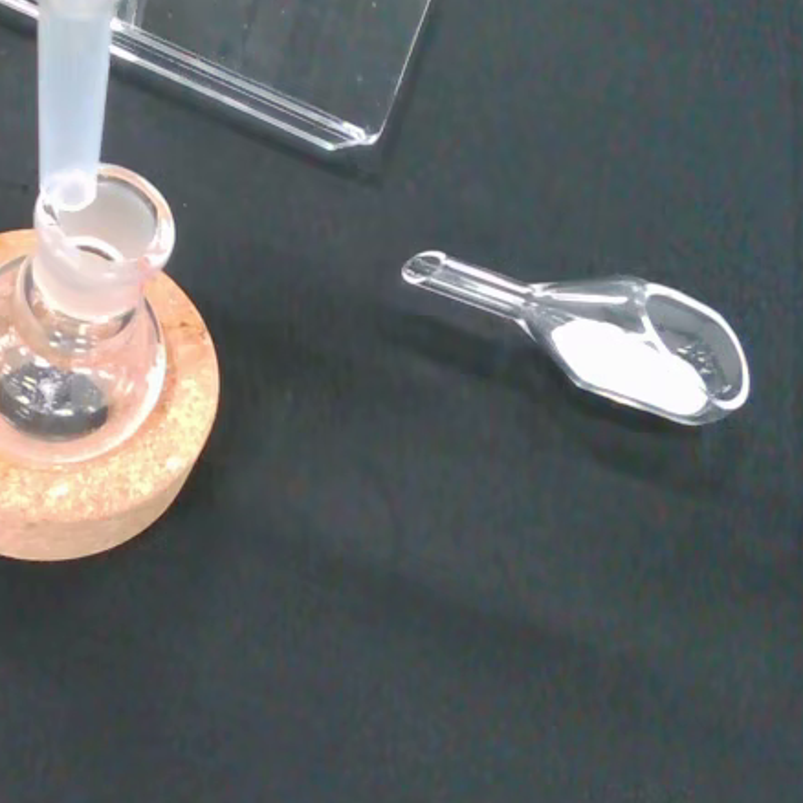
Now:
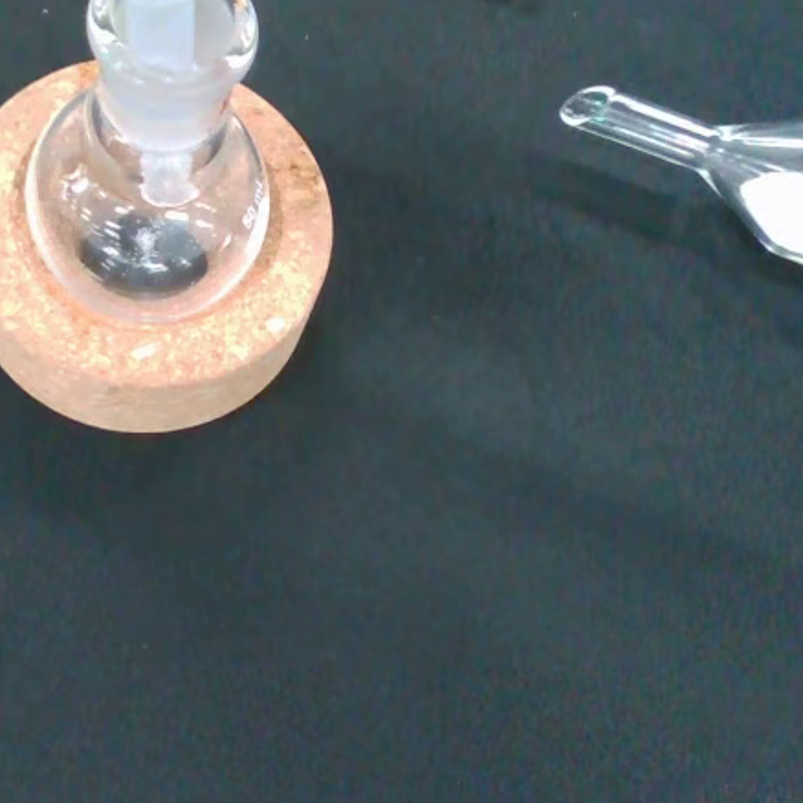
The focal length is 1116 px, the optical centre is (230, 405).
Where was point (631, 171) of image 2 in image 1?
[462, 319]
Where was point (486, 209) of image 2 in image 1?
[344, 353]
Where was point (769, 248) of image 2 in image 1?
[577, 383]
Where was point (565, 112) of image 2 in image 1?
[406, 272]
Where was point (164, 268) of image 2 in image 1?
[72, 414]
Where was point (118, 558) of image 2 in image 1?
[32, 678]
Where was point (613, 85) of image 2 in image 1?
[444, 250]
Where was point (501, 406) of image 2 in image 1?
[364, 525]
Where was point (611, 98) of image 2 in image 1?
[443, 261]
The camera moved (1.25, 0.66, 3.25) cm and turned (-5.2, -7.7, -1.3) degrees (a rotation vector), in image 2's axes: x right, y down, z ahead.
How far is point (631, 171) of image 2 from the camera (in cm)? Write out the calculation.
Same point in image 1: (462, 319)
Lens distortion: small
Corrected for the turn = (462, 319) rotated by (5.2, 7.7, 1.3) degrees = (631, 218)
Parallax in y = 218 − 171 = 47 px
Pixels from centre = 218 − 405 = -187 px
Depth = (focal length × move down − pixels from centre × move ahead) / parallax = (1116 × 0.66 − (-187) × 3.25) / 47 = (736.56 − (-607.75)) / 47 = 1344.31 / 47 = 28.6 cm
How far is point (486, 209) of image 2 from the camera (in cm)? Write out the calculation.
Same point in image 1: (344, 353)
Lens distortion: small
Corrected for the turn = (344, 353) rotated by (5.2, 7.7, 1.3) degrees = (503, 253)
Parallax in y = 253 − 209 = 44 px
Pixels from centre = 253 − 405 = -152 px
Depth = (focal length × move down − pixels from centre × move ahead) / parallax = (1116 × 0.66 − (-152) × 3.25) / 44 = (736.56 − (-494)) / 44 = 1230.56 / 44 = 28.0 cm
